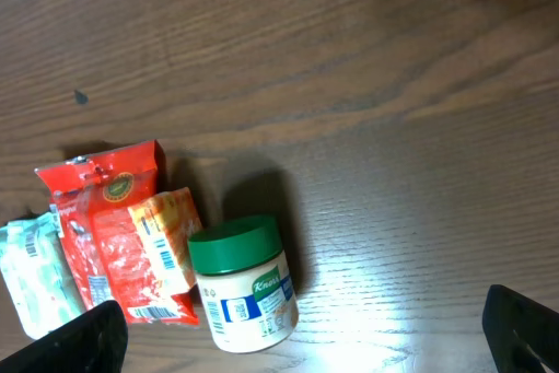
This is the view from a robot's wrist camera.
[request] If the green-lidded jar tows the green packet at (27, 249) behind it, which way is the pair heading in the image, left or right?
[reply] Right.
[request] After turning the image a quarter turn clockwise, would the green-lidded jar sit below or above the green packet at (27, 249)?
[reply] Below.
